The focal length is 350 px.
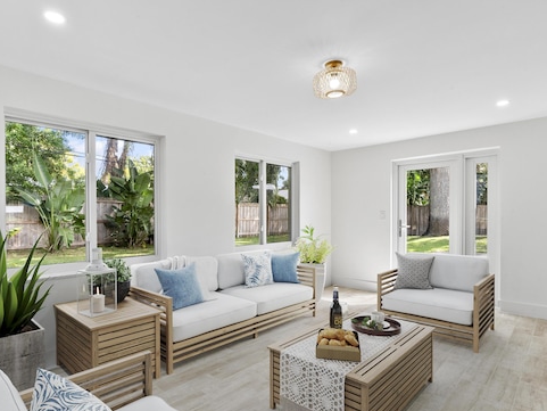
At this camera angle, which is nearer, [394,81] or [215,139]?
[394,81]

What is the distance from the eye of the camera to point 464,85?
3.32 meters

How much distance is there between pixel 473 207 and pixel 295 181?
2.62 meters

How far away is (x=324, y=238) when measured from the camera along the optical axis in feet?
20.3

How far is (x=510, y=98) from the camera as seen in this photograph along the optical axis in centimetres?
370

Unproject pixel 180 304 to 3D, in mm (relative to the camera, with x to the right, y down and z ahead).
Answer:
(-872, 921, 3196)

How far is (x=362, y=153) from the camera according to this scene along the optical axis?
19.9 ft

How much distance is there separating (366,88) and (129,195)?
8.63ft

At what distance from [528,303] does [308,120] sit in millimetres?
3595

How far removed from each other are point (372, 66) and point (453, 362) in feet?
8.58

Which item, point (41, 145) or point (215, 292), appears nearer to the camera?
point (41, 145)

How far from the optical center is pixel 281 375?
2238 mm

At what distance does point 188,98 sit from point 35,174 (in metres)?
1.58

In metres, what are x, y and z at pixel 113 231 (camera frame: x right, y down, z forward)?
(-1.68, 0.27, 3.57)

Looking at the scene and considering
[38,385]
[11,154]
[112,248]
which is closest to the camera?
[38,385]

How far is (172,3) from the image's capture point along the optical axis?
6.55 feet

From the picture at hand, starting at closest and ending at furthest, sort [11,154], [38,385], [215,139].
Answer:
1. [38,385]
2. [11,154]
3. [215,139]

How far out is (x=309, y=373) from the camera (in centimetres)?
210

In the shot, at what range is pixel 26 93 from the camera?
285 cm

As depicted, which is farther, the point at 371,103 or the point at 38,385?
the point at 371,103

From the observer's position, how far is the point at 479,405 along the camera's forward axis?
95.8 inches

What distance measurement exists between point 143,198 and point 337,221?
3.63 metres

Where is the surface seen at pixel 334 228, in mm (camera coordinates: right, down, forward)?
(1096, 416, 6376)
